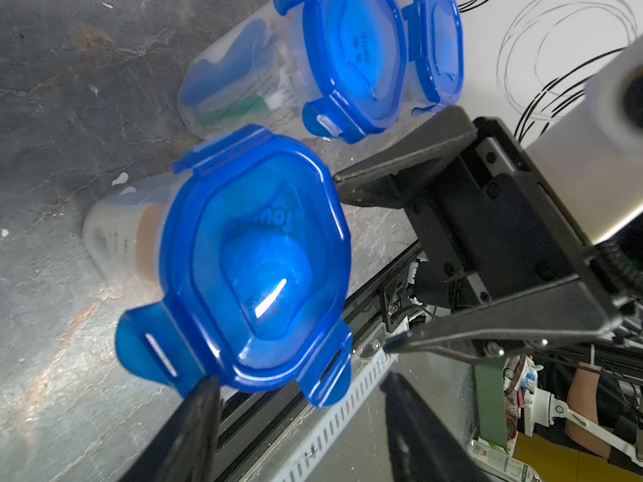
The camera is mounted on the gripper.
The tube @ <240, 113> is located 15 centimetres from the end effector's fingertips.
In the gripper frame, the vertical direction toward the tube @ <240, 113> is up.
